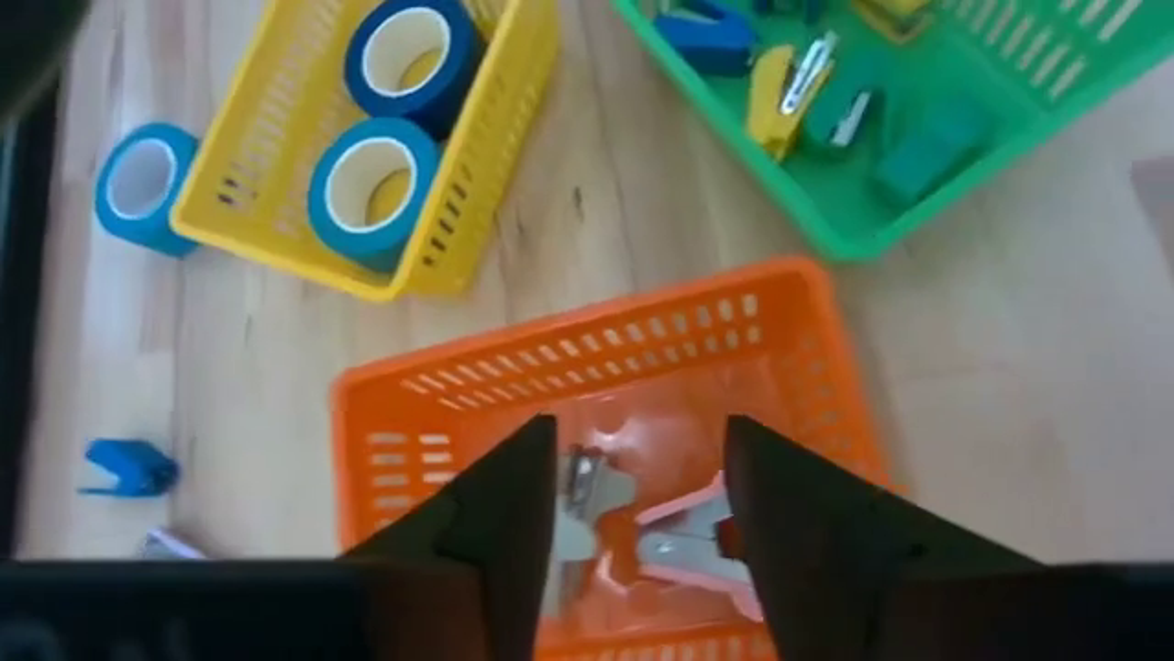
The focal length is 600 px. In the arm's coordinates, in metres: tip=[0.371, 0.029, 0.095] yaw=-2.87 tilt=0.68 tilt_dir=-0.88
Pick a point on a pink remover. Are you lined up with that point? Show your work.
Pink remover: at (681, 537)
Spot straight below the gripper: (715, 467)
Error right in the picture ~ -0.010 m
Error up in the picture ~ -0.022 m
Picture right, in the arm's axes = (cos(yaw), sin(yaw)) = (cos(-2.87), sin(-2.87)) = (-0.963, -0.268)
Picture up, in the arm's axes = (-sin(yaw), cos(yaw)) = (0.268, -0.963)
Move = error right * picture right + error up * picture up = -0.010 * (-0.963, -0.268) + (-0.022) * (0.268, -0.963) = (0.004, 0.024) m
Goal = tip + move = (0.371, 0.029) + (0.004, 0.024) = (0.375, 0.053) m
Distance to move = sqrt(0.004**2 + 0.024**2) = 0.024 m
Lined up (within 0.02 m)? 0.024 >= 0.02, so no
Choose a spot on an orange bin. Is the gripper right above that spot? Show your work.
Orange bin: at (551, 379)
Spot straight below the gripper: (715, 467)
Error right in the picture ~ -0.053 m
Error up in the picture ~ 0.029 m
Picture right, in the arm's axes = (cos(yaw), sin(yaw)) = (cos(-2.87), sin(-2.87)) = (-0.963, -0.268)
Picture up, in the arm's axes = (-sin(yaw), cos(yaw)) = (0.268, -0.963)
Move = error right * picture right + error up * picture up = -0.053 * (-0.963, -0.268) + 0.029 * (0.268, -0.963) = (0.059, -0.014) m
Goal = tip + move = (0.371, 0.029) + (0.059, -0.014) = (0.430, 0.015) m
Distance to move = sqrt(0.059**2 + (-0.014)**2) = 0.061 m
Lined up (within 0.02 m)? 0.061 >= 0.02, so no
